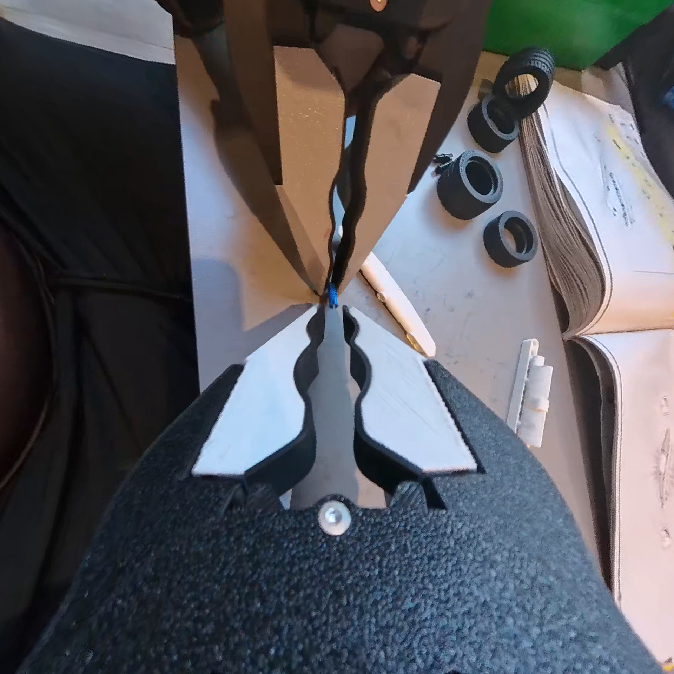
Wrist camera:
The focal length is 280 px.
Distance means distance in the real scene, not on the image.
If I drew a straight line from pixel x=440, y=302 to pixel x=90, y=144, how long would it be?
Going straight from pixel x=440, y=302 to pixel x=90, y=144 covers 29.9cm.
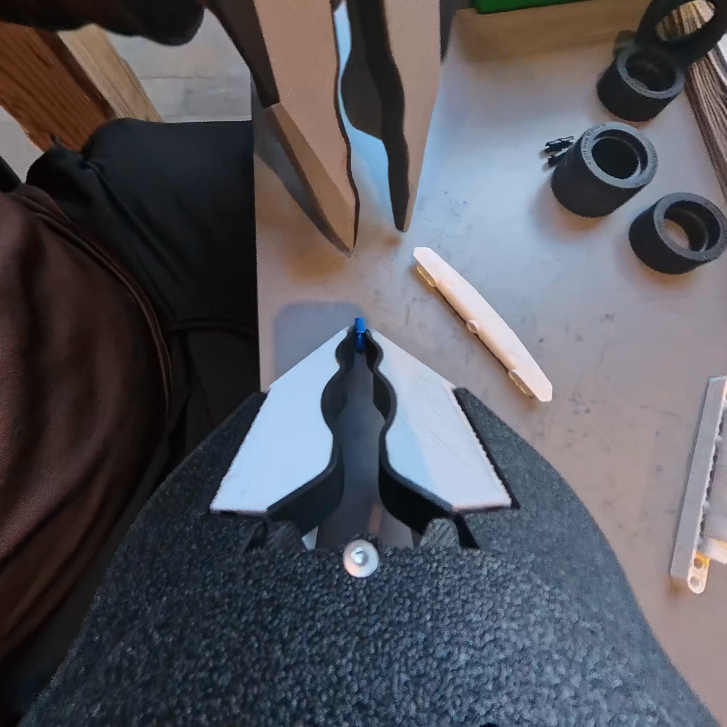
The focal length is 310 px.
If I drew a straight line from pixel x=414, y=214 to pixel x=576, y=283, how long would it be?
Going straight from pixel x=414, y=214 to pixel x=576, y=283 covers 9.7cm.
